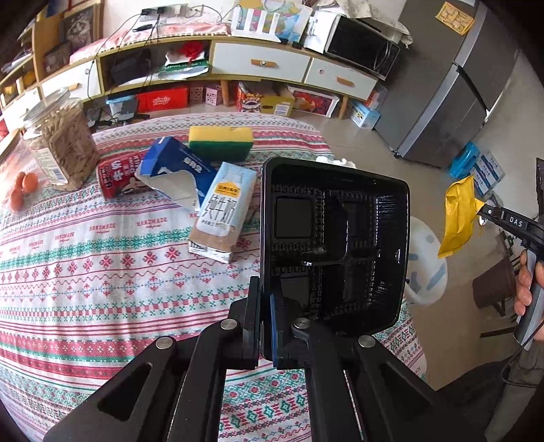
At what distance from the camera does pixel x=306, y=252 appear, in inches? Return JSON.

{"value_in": 4.5}

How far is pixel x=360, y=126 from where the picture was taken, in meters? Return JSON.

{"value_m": 1.236}

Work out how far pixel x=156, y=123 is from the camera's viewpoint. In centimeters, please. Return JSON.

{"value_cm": 32.9}

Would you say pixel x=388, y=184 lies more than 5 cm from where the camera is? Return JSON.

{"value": true}

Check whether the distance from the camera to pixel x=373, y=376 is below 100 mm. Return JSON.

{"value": true}

